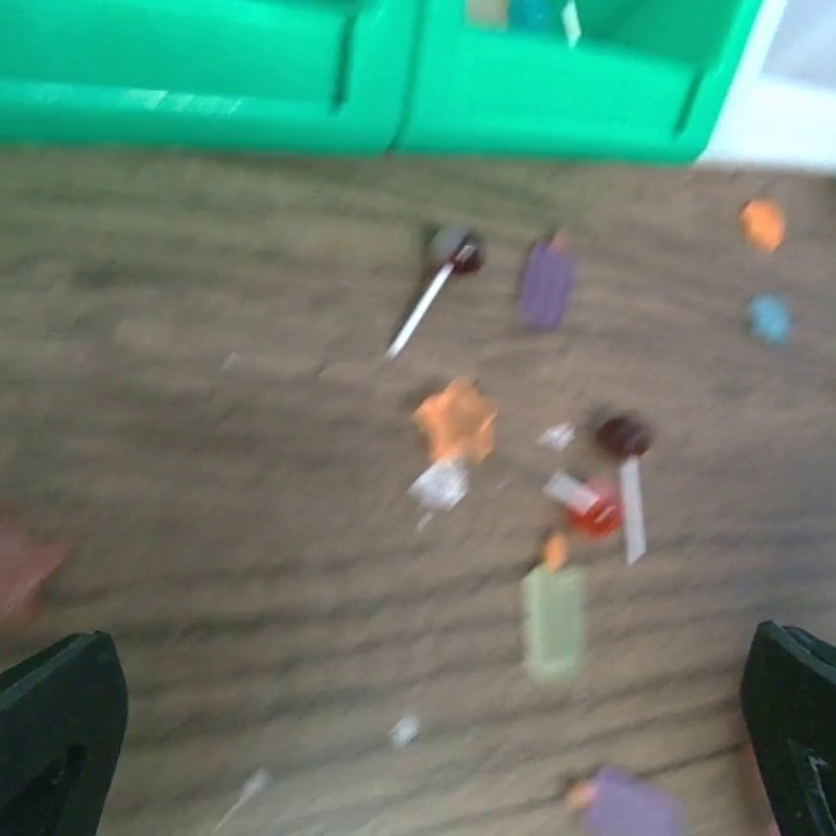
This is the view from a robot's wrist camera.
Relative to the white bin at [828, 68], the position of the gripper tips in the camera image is lower.
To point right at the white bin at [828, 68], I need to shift 169 mm right and 88 mm up.
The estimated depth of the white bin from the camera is 288 mm.
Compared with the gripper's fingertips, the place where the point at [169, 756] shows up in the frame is lower.
